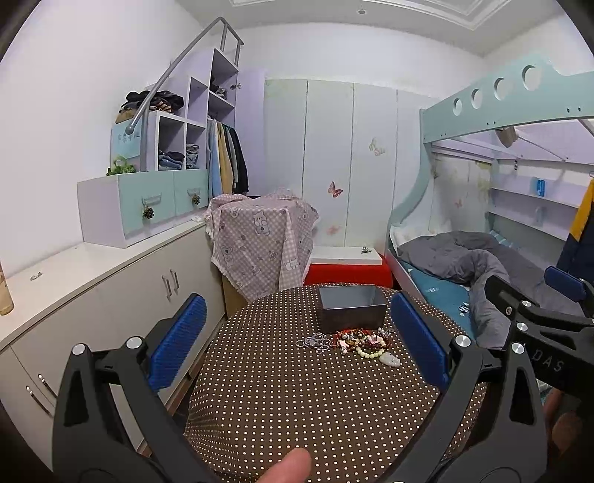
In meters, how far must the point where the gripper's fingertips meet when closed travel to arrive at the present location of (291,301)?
0.464

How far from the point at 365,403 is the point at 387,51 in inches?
94.25

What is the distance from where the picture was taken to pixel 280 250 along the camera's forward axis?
4.064 ft

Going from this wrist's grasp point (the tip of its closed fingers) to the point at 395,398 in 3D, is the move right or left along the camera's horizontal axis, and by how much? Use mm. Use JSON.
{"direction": "right", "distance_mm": 152}

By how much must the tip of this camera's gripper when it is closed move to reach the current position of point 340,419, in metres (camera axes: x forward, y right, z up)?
(0.109, 0.060, -0.235)

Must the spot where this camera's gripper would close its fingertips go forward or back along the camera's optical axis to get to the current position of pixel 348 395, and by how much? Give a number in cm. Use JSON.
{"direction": "forward", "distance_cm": 15.3}

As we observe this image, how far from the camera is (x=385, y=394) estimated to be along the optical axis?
276 millimetres

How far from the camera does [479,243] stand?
4.408ft

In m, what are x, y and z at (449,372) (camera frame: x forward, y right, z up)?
(0.056, 0.054, -0.050)

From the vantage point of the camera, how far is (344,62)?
1.593 meters

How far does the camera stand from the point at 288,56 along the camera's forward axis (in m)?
1.610

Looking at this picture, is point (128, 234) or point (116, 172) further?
point (116, 172)

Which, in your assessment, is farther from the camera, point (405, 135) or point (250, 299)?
point (405, 135)

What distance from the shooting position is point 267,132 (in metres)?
1.790

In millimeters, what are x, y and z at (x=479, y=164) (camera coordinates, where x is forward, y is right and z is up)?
(1644, 1766, 635)

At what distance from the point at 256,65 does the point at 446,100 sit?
5.206 ft

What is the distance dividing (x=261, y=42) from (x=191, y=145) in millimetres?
1313

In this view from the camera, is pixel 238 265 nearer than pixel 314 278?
Yes

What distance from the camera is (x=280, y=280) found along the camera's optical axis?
1219 millimetres

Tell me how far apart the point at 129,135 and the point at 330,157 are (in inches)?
58.13

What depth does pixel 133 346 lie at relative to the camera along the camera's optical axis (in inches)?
2.45

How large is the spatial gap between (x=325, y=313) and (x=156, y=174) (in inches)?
35.74

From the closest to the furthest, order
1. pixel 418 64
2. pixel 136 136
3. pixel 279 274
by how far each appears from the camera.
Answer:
pixel 136 136 < pixel 279 274 < pixel 418 64

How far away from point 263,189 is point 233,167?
1.159ft

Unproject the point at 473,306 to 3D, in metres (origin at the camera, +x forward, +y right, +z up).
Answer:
(0.789, 0.814, -0.357)

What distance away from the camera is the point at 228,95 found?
163.9 centimetres

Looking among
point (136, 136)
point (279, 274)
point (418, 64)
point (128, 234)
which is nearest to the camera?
point (128, 234)
